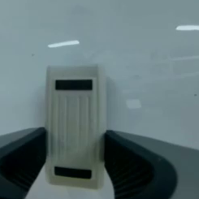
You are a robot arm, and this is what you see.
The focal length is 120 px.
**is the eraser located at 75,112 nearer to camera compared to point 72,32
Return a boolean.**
true

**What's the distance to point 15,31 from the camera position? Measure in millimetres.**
Looking through the camera, point 15,31 is about 144 millimetres away.

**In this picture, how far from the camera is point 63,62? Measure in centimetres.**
Along the camera's viewing axis, point 63,62 is 14.1 centimetres out.

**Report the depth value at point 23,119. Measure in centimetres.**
The z-distance from the camera to point 23,119 is 14.6 centimetres.

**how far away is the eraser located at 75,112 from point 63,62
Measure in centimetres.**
Taking depth into account, point 63,62 and the eraser located at 75,112 are 7.5 centimetres apart.

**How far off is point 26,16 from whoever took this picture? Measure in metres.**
Looking through the camera, point 26,16 is about 0.142 metres away.

